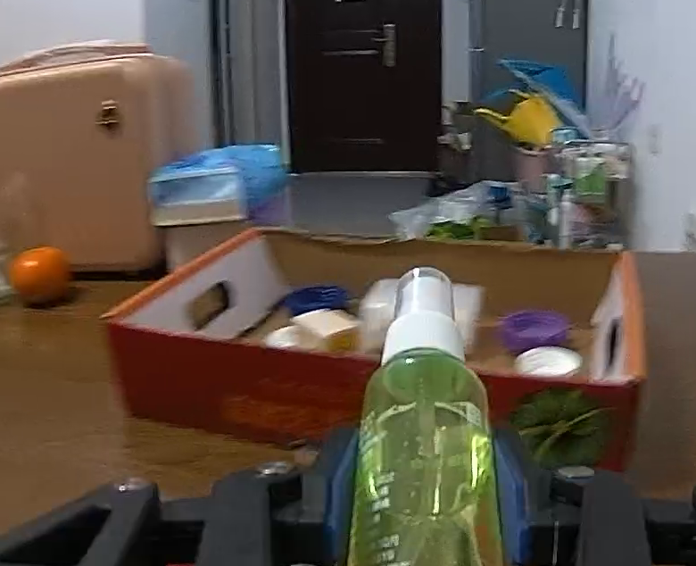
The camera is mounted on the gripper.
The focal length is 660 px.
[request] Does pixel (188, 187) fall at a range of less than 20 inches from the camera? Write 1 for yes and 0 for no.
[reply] 0
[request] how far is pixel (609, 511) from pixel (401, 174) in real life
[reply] 195 inches
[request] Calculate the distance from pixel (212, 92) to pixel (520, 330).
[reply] 143 inches
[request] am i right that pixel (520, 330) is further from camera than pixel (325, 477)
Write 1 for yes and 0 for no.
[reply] 1
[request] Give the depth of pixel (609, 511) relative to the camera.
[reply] 3 inches
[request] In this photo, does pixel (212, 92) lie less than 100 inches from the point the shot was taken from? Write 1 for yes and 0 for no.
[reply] 0
